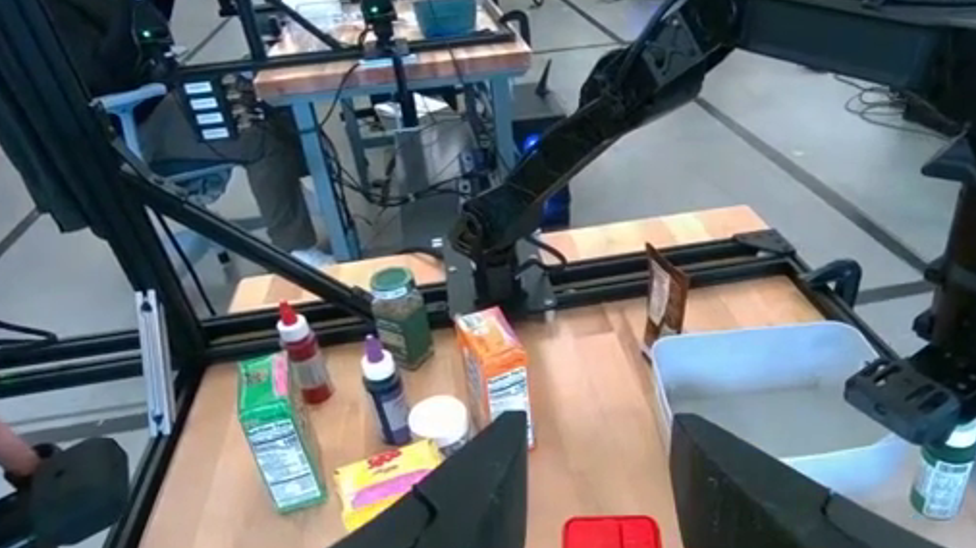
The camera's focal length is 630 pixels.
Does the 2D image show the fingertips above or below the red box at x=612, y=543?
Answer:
above
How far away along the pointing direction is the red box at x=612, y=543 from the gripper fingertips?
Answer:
24.3 cm
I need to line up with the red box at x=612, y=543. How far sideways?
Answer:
right 3.2 cm
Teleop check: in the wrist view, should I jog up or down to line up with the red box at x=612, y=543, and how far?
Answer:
down 22.0 cm
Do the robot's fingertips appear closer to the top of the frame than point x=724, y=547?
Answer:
yes
